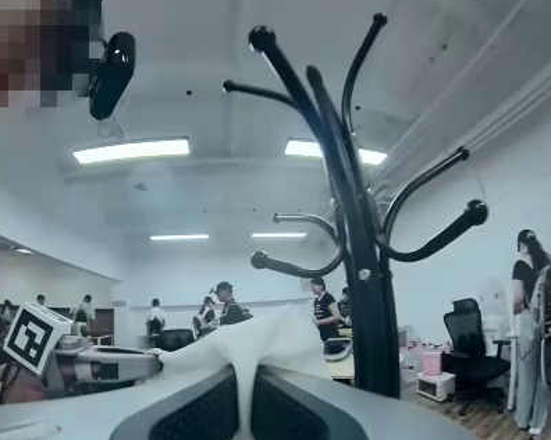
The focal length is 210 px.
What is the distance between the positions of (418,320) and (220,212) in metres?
4.154

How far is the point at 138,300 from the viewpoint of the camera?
4232 mm

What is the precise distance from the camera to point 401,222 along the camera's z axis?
135.22 inches

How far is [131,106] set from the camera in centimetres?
210.6

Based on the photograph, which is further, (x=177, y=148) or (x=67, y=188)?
(x=67, y=188)

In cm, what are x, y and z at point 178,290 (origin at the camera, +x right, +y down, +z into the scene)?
(-235.7, 166.4, 458.6)

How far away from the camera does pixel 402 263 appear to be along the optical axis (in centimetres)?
328.9

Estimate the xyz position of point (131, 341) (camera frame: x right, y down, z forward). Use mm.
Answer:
(-3490, 2847, 3827)

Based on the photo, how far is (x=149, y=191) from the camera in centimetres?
340.4

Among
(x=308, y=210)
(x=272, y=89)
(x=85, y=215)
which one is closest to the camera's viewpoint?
(x=272, y=89)

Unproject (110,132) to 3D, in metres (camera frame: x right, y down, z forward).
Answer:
(-2.094, -1.247, 2.269)

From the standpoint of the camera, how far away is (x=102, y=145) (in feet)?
5.310

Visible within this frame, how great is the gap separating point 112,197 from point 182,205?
1.363 m

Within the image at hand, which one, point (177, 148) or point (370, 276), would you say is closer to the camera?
point (370, 276)

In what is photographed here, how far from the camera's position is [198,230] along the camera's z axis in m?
4.929

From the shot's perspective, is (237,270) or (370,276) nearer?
(370,276)

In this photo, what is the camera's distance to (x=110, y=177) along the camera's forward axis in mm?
2881

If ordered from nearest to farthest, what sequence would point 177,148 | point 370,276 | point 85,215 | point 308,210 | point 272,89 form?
point 370,276, point 177,148, point 272,89, point 85,215, point 308,210

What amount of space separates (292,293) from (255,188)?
2974mm

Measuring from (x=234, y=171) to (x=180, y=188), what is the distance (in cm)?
101.9

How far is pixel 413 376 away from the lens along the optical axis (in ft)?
6.959

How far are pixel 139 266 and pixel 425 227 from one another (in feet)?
19.574

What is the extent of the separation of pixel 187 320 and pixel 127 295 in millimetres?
1662
